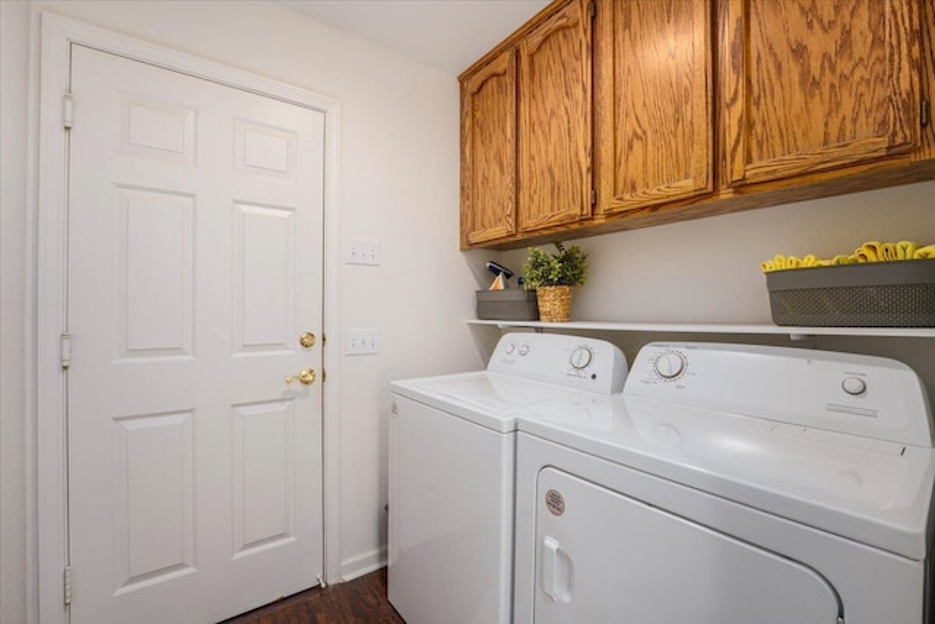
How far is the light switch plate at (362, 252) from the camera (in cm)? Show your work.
Endpoints: (344, 254), (379, 254)
Physical size ≈ 15.9 cm
Size in pixels = 379 - 344 = 35 px
Focal length ≈ 410 px
Depth = focal length · physical size / size in pixels = 410 · 15.9 / 35 = 186.3 cm
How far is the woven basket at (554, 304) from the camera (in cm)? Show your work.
Endpoints: (554, 285), (554, 323)
Physical size ≈ 15.9 cm
Size in pixels = 323 - 285 = 38 px
Depth = focal length · physical size / size in pixels = 410 · 15.9 / 38 = 171.6 cm
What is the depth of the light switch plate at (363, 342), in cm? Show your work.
Endpoints: (344, 342), (378, 342)
Physical size ≈ 15.2 cm
Size in pixels = 378 - 344 = 34 px
Depth = focal length · physical size / size in pixels = 410 · 15.2 / 34 = 183.3 cm
